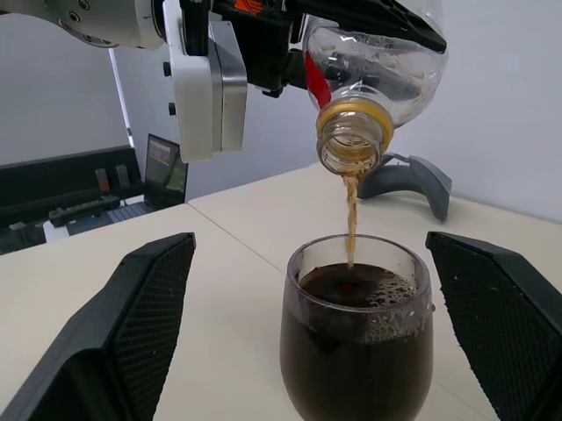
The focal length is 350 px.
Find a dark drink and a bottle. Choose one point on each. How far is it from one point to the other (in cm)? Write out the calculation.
Dark drink: at (352, 368), depth ~ 13.1 cm
Bottle: at (371, 82), depth ~ 14.4 cm
Gap in the image plane ~ 11.4 cm
Depth gap = 14.4 - 13.1 = 1.3 cm
Distance = sqrt(gap in the image plane**2 + depth gap**2) = sqrt(11.4**2 + 1.3**2) = 11.5 cm
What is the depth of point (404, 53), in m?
0.145
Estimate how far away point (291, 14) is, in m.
0.150
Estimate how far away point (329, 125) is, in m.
0.135
